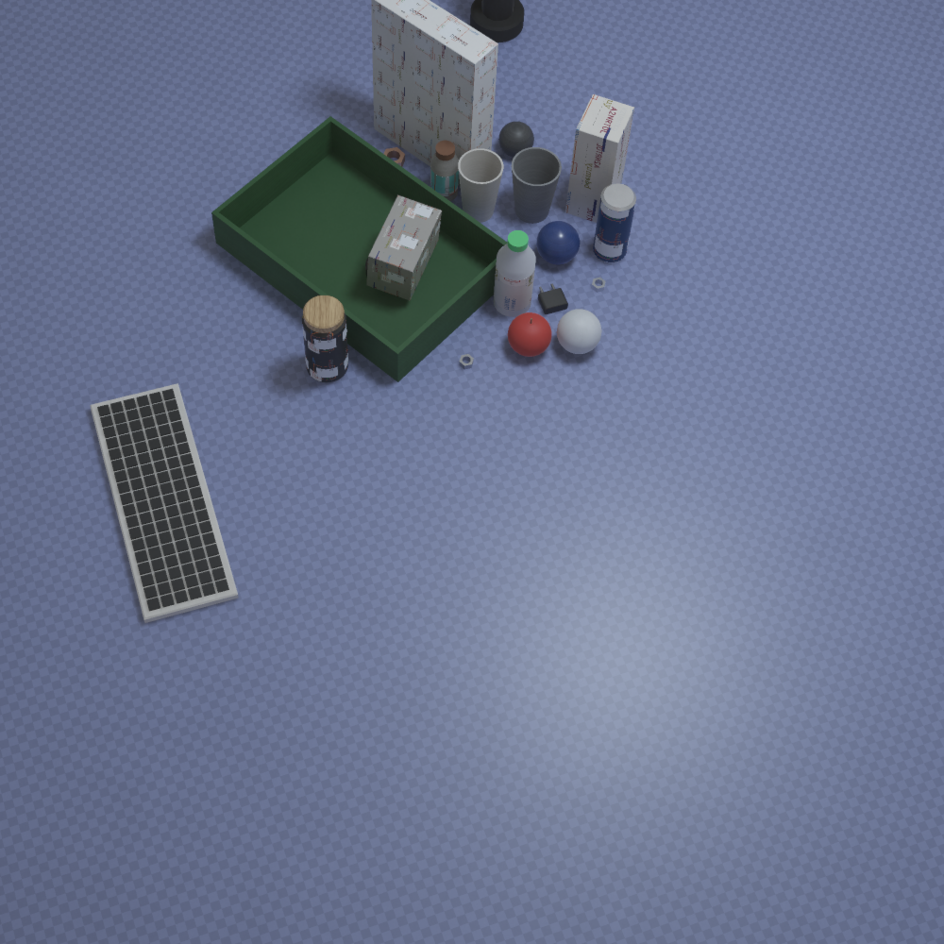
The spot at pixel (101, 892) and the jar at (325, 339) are 0.8 m apart.
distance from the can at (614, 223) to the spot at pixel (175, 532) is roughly 0.8 m
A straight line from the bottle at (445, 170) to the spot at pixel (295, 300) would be 0.3 m long.
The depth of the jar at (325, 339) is 2.4 m.
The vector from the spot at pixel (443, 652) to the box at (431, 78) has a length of 0.9 m.
